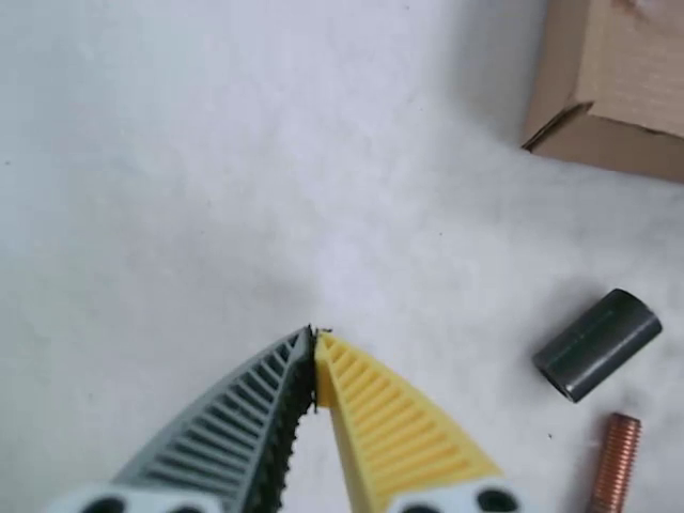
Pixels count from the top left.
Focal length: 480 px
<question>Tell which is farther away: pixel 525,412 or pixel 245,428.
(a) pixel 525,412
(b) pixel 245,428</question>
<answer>a</answer>
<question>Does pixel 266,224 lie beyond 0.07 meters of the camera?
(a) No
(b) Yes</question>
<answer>b</answer>
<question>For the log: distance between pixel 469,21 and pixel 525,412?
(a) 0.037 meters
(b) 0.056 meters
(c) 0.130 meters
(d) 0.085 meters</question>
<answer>c</answer>
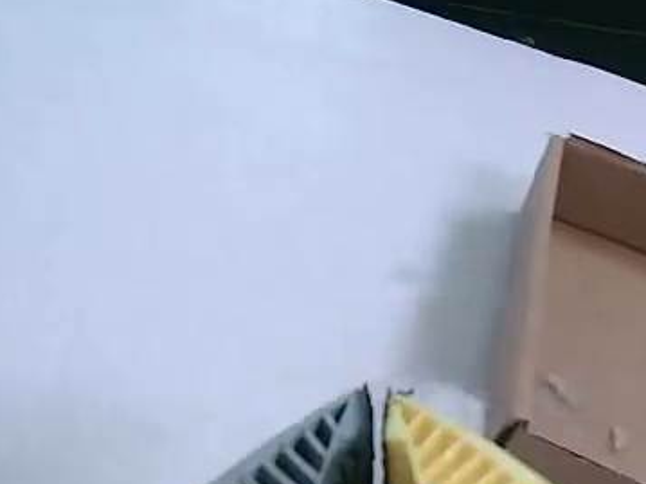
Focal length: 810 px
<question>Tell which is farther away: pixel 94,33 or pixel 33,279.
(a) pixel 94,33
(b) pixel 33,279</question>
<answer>a</answer>
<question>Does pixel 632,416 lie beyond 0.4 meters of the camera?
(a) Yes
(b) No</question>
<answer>b</answer>
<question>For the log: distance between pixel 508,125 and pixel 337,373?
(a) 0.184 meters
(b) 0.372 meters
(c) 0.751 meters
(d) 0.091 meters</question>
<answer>a</answer>
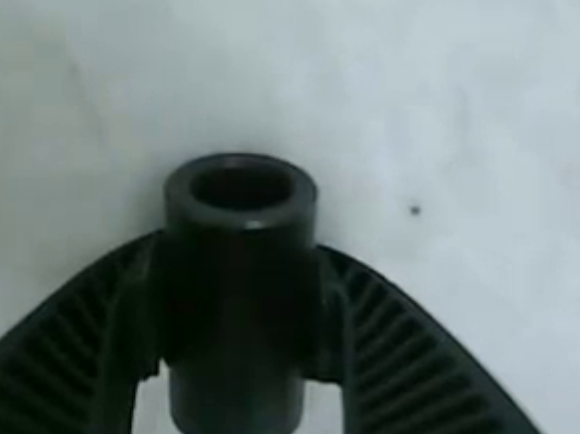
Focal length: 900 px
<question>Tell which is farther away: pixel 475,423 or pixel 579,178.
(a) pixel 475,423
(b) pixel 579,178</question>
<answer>b</answer>
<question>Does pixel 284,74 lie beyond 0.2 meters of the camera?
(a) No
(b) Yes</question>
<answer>a</answer>
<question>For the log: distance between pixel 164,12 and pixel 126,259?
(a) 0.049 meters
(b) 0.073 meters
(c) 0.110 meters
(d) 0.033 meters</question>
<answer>d</answer>
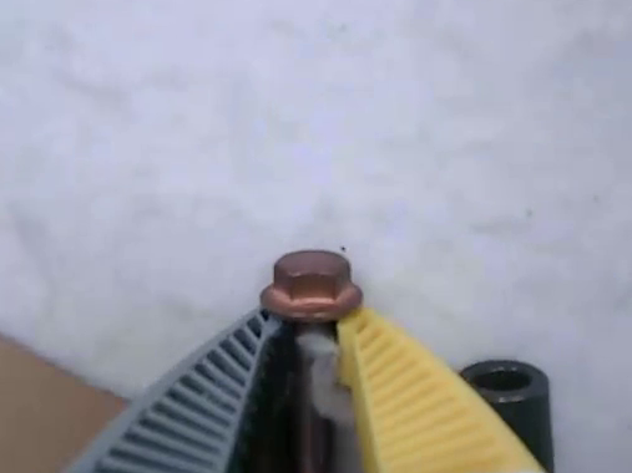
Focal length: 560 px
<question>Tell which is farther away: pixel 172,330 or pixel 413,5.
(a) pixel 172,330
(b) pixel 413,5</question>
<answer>a</answer>
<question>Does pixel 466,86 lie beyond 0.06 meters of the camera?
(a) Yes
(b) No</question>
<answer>a</answer>
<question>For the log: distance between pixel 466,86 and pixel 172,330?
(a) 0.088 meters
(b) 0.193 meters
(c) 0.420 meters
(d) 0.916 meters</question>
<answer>a</answer>
